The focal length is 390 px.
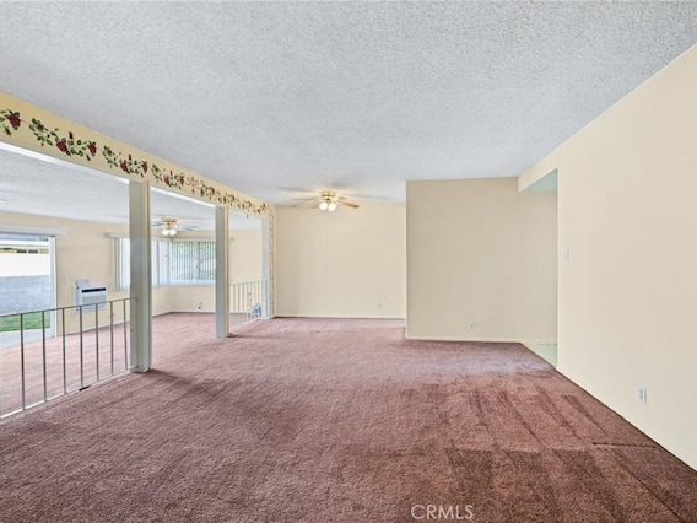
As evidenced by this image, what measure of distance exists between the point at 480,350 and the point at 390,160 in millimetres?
2839

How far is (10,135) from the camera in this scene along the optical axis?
2894 millimetres

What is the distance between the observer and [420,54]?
7.45 ft

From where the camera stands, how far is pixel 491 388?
3740mm

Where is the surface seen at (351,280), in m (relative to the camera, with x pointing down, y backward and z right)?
(0.41, -8.41, 0.08)

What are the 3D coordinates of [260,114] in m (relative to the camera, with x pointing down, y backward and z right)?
(-1.21, -3.23, -0.72)

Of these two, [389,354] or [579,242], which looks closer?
[579,242]

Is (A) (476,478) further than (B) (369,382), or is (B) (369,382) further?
(B) (369,382)

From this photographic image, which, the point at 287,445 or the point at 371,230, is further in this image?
the point at 371,230

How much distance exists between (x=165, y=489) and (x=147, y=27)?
8.13ft

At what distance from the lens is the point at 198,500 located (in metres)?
2.09

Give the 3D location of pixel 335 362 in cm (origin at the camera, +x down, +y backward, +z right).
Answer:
(124, -475, -15)

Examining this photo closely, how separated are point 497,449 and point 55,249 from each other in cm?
907

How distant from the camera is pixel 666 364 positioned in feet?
8.19

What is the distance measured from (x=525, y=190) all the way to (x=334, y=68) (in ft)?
13.7

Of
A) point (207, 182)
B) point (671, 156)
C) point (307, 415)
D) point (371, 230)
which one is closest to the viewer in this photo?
point (671, 156)

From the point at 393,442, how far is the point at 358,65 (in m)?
2.49

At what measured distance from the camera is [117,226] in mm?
9650

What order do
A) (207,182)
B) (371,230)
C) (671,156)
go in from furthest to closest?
(371,230) → (207,182) → (671,156)

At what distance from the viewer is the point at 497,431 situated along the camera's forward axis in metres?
2.81

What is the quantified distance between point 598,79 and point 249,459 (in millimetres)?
3409

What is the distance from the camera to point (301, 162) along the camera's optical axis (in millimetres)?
4788

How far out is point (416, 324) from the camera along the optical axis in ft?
19.9
